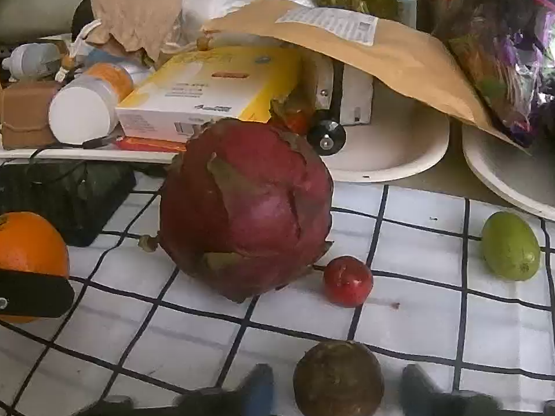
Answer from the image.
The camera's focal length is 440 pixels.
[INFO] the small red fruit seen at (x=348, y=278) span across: 21 mm
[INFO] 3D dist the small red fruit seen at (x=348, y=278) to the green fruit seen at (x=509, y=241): 78 mm
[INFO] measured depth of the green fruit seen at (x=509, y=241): 192 mm
